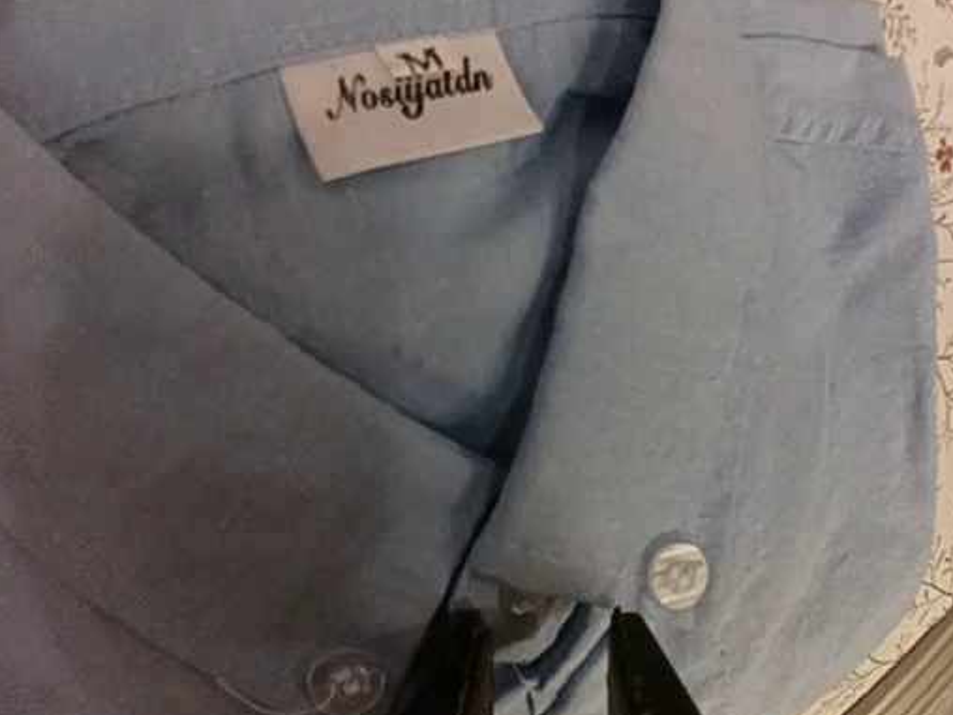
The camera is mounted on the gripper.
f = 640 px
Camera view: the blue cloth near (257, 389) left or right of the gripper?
left
